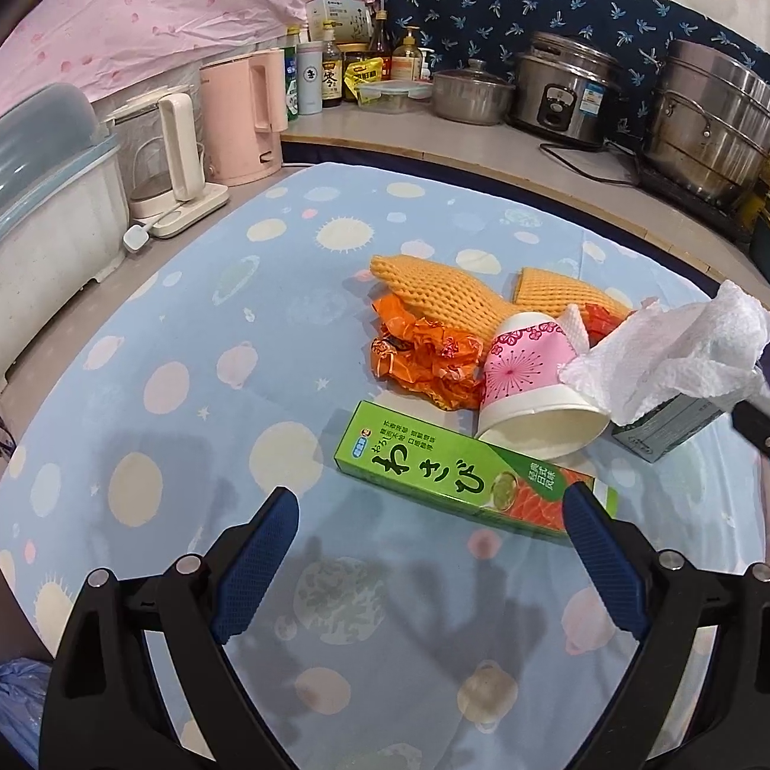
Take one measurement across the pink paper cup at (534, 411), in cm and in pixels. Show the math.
Actual size ~ 8.8 cm
Edges: (495, 335), (558, 457)
Size in the image = sqrt((558 - 495)**2 + (457 - 335)**2) = 137 px
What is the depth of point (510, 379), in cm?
21.2
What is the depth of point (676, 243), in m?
0.416
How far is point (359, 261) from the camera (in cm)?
32.9
